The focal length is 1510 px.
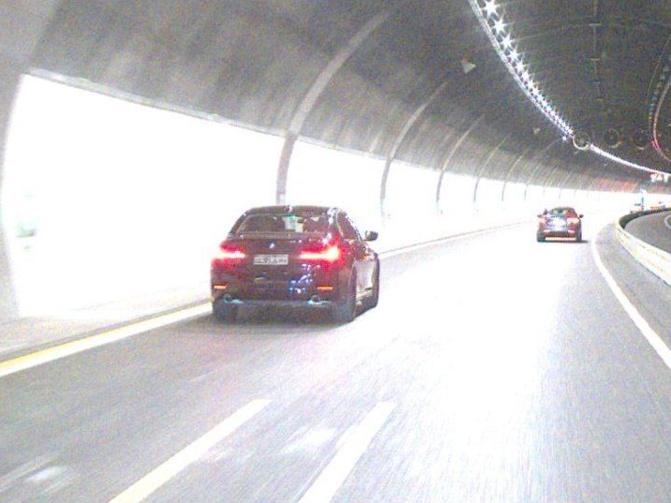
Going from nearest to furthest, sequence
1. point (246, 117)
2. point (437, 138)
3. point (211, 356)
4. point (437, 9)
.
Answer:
point (211, 356) < point (246, 117) < point (437, 9) < point (437, 138)

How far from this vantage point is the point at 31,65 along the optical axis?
65.9 ft

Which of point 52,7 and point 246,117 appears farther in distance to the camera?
point 246,117

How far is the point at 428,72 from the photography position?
52207 mm

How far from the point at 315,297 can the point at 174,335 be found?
5.49ft

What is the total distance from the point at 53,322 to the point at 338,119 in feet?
84.2

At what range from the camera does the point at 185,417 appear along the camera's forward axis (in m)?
11.2

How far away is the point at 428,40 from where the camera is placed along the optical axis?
46943 millimetres

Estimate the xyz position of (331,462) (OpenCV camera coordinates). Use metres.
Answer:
(-0.02, 1.21, 9.26)

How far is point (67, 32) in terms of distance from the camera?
20.8 m

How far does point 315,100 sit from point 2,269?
2041 centimetres

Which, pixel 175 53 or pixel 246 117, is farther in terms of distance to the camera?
pixel 246 117

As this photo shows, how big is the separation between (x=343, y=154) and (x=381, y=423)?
3749 cm

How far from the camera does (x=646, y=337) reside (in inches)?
687

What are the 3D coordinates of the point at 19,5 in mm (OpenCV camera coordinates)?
(-3748, -2816, 18790)

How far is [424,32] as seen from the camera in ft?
147

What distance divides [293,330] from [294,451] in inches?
352

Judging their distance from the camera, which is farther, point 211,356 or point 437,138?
point 437,138

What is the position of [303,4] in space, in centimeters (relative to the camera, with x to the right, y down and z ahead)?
(-64, -479, 3108)

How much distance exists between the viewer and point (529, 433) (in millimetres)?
10235

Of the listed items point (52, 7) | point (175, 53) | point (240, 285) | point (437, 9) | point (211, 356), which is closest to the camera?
point (211, 356)

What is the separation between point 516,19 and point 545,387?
4038cm

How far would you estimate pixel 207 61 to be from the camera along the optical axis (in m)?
27.9
